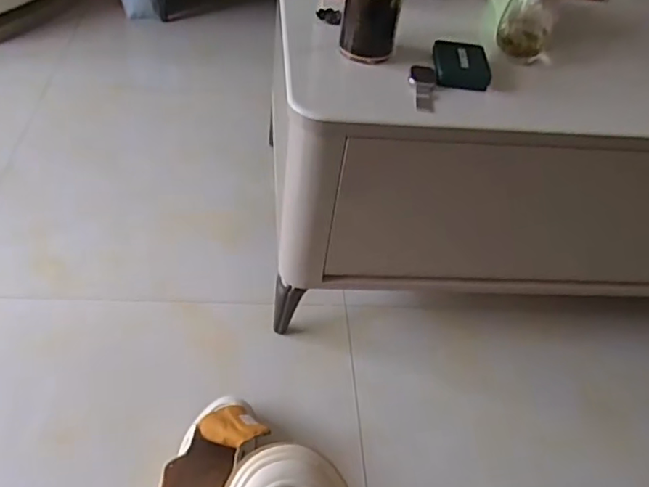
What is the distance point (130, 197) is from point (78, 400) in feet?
2.159

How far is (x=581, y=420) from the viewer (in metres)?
1.187

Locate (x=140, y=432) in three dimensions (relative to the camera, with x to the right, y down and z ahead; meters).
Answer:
(-0.326, 0.335, 0.977)

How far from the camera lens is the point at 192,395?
1038 mm

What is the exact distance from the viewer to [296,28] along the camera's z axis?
1.150m

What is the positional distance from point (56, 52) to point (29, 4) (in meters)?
0.156

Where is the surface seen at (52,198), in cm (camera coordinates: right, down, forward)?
(-65.9, -10.6, 138.1)

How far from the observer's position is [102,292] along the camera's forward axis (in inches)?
51.12

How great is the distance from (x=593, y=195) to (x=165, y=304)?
0.858 metres

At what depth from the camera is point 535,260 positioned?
1308 mm

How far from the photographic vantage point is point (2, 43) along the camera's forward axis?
1869 millimetres

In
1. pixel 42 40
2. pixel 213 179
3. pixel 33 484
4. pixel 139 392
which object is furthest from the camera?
pixel 42 40

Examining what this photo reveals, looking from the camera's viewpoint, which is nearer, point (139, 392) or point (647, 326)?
point (139, 392)

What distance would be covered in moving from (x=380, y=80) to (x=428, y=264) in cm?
67.5

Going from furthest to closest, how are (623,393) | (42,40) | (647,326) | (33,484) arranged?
(42,40) > (647,326) > (623,393) > (33,484)

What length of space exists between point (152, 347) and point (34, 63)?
1348mm

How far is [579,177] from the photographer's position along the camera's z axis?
1159 mm

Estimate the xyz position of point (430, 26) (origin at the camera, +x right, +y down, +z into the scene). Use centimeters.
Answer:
(20.1, -41.0, 115.3)

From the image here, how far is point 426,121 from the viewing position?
0.793m

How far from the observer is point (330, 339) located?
113.7 centimetres

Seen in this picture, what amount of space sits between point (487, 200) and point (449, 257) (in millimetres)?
176

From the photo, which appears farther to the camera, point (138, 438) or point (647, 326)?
point (647, 326)
